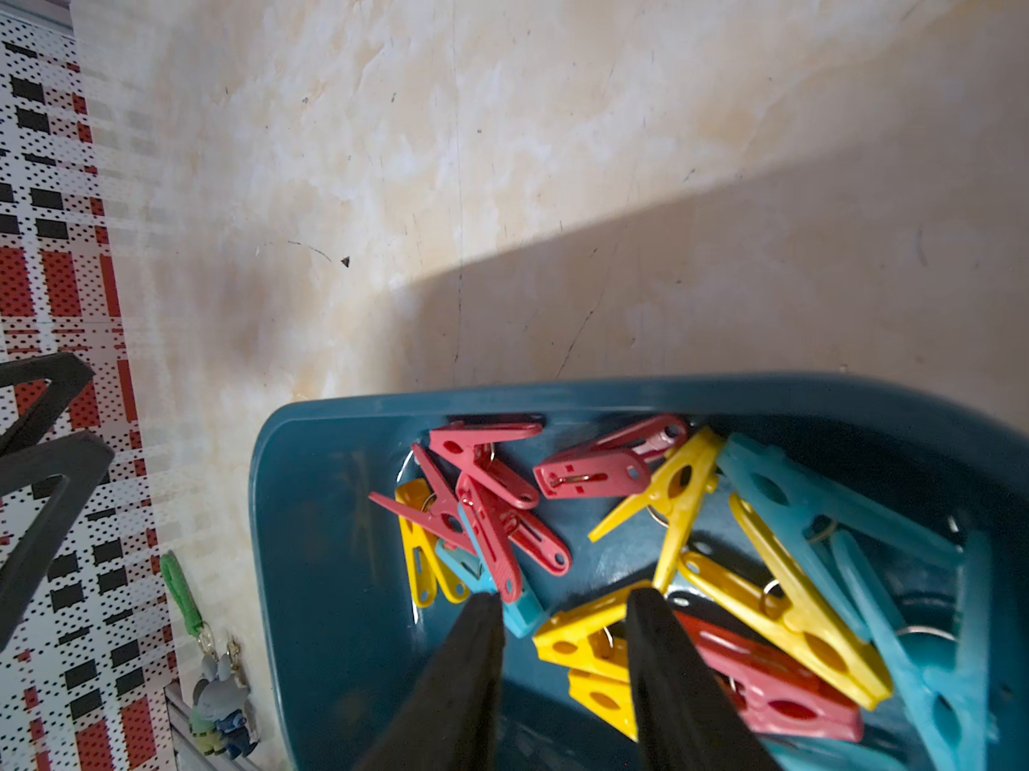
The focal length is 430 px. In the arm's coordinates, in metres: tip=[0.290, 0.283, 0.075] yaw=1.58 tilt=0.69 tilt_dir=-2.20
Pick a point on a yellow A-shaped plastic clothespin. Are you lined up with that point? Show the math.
Yellow A-shaped plastic clothespin: pixel (685, 480)
Spot straight below the gripper: (662, 528)
Offset right in the picture ≈ 0.009 m
Offset up in the picture ≈ 0.018 m
Picture right, in the arm's axes = (cos(yaw), sin(yaw)) = (cos(1.58), sin(1.58)) = (-0.009, 1.000)
Picture up, in the arm's axes = (-sin(yaw), cos(yaw)) = (-1.000, -0.009)
Move = offset right · picture right + offset up · picture up = 0.009 · (-0.009, 1.000) + 0.018 · (-1.000, -0.009) = (-0.018, 0.009) m
Target = tip + move = (0.290, 0.283) + (-0.018, 0.009) = (0.272, 0.292) m
Distance to move = √((-0.018)² + 0.009²) = 0.02012 m
Lined up (within 0.02 m)? 0.02012 ≥ 0.02, so no
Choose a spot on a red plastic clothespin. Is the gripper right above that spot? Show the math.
Red plastic clothespin: pixel (462, 443)
Spot straight below the gripper: (662, 528)
Offset right in the picture ≈ -0.081 m
Offset up in the picture ≈ 0.020 m
Picture right, in the arm's axes = (cos(yaw), sin(yaw)) = (cos(1.58), sin(1.58)) = (-0.009, 1.000)
Picture up, in the arm's axes = (-sin(yaw), cos(yaw)) = (-1.000, -0.009)
Move = offset right · picture right + offset up · picture up = -0.081 · (-0.009, 1.000) + 0.020 · (-1.000, -0.009) = (-0.019, -0.081) m
Target = tip + move = (0.290, 0.283) + (-0.019, -0.081) = (0.271, 0.202) m
Distance to move = √((-0.019)² + (-0.081)²) = 0.083 m
Lined up (within 0.02 m)? 0.083 ≥ 0.02, so no
